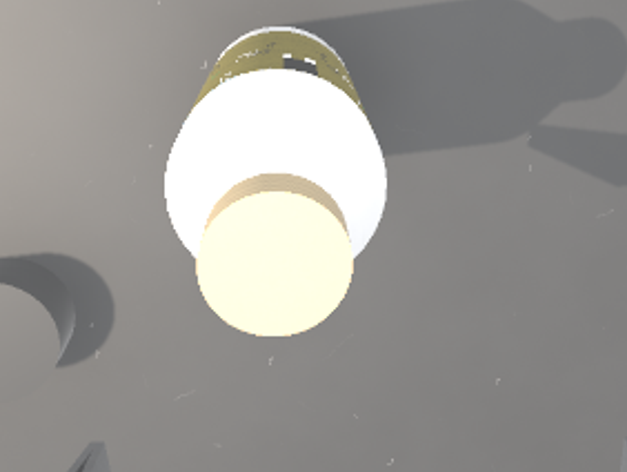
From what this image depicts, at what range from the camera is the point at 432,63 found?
317mm

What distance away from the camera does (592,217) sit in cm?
34.2

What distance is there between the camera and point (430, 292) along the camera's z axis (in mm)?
352

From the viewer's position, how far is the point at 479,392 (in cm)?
36.9

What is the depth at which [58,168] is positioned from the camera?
328 mm

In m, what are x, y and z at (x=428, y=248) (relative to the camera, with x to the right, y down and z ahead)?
(0.047, 0.005, 0.345)

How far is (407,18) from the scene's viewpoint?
0.31m

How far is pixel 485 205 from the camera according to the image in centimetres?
33.9

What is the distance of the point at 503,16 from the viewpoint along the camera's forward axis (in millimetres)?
312

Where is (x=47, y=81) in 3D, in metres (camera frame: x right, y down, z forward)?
(-0.097, -0.058, 0.316)

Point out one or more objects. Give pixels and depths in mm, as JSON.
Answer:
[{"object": "bottle", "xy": [276, 219], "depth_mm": 163}]
